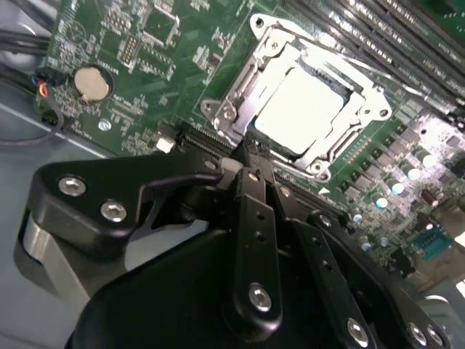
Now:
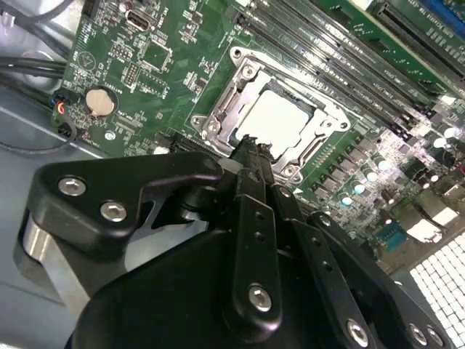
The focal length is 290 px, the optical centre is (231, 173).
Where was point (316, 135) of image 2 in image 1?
[350, 125]
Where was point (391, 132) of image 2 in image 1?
[440, 121]
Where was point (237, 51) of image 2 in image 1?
[259, 20]
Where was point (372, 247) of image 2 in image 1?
[407, 256]
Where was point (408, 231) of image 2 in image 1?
[456, 238]
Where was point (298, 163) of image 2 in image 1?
[327, 159]
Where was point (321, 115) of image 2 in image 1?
[358, 100]
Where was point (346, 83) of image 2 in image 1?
[389, 61]
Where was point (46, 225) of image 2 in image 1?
on the gripper
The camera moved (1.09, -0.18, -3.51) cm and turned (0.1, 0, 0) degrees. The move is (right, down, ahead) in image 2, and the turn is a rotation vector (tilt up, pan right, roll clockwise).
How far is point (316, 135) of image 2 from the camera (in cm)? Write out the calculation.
Same point in image 1: (350, 125)
Lens distortion: small
With the camera's turn undone = (350, 125) rotated by (-0.1, 0, 0) degrees = (350, 126)
Disparity in x = 350 - 316 = 34 px
Pixels from centre = 350 - 231 = 119 px
Depth = (focal length * move right - pixels from centre * move ahead) / disparity = (290 * 1.09 - 119 * (-3.51)) / 34 = (316.1 - (-417.69)) / 34 = 733.79 / 34 = 21.6 cm
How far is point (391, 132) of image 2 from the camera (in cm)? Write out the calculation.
Same point in image 1: (440, 121)
Lens distortion: small
With the camera's turn undone = (440, 121) rotated by (-0.1, 0, 0) degrees = (440, 122)
Disparity in x = 440 - 391 = 49 px
Pixels from centre = 440 - 231 = 209 px
Depth = (focal length * move right - pixels from centre * move ahead) / disparity = (290 * 1.09 - 209 * (-3.51)) / 49 = (316.1 - (-733.59)) / 49 = 1049.69 / 49 = 21.4 cm
